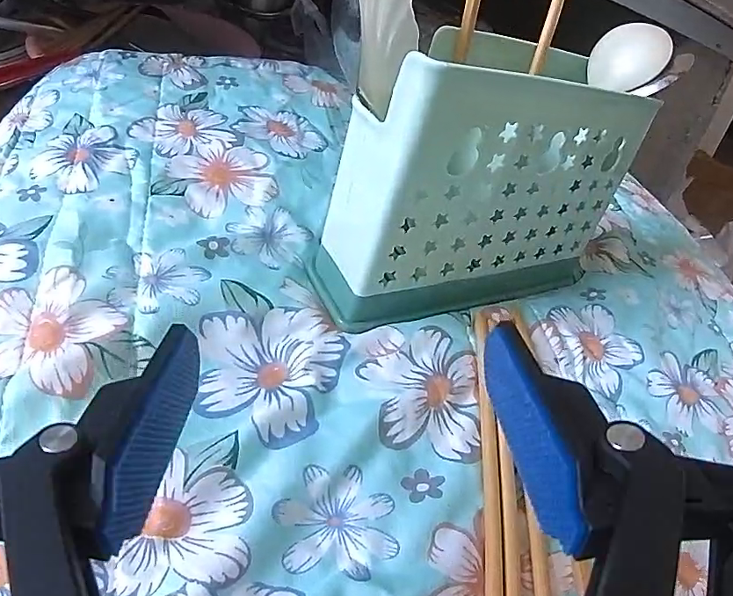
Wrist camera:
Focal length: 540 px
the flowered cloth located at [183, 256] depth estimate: 25.9 cm
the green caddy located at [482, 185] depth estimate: 24.8 cm
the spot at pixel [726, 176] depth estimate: 100.4 cm
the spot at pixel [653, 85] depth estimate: 26.1 cm
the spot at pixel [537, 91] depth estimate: 21.8 cm
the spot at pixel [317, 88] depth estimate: 42.2 cm
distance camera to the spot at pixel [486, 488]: 22.3 cm
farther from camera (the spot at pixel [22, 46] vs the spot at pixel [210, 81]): The spot at pixel [22, 46]
